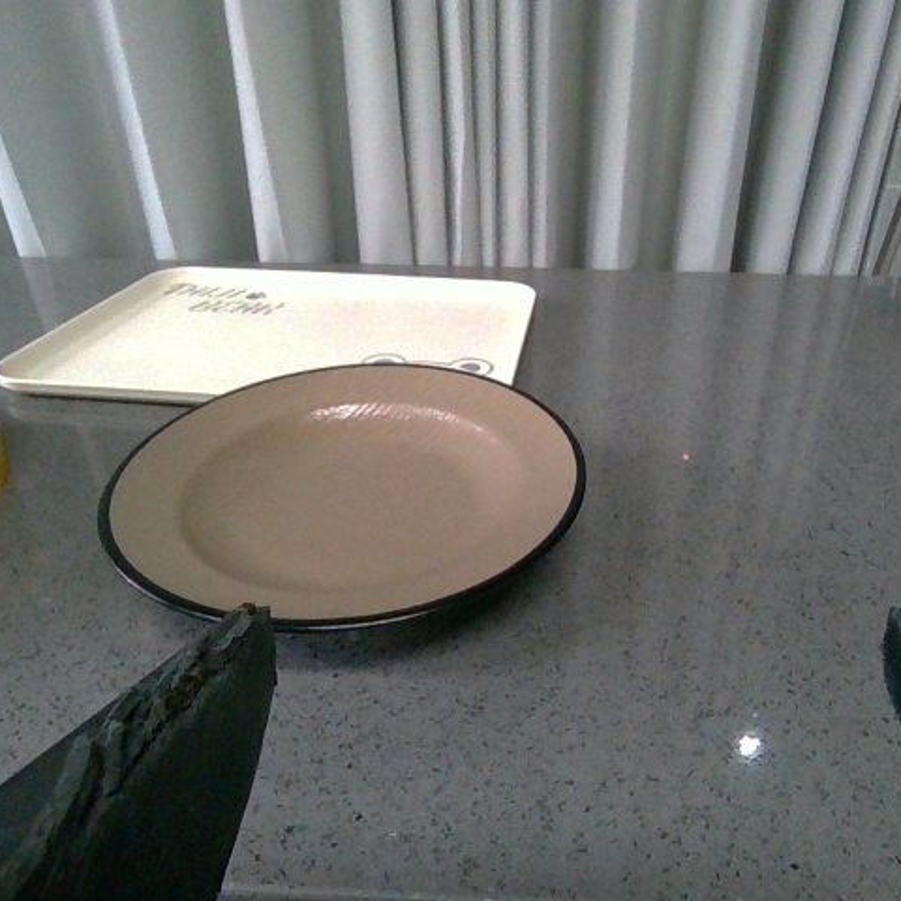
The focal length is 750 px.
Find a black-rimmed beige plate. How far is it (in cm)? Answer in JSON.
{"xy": [350, 496], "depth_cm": 39.2}
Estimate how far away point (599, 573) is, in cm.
36.3
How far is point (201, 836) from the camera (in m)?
0.08
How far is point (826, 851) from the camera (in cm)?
24.2
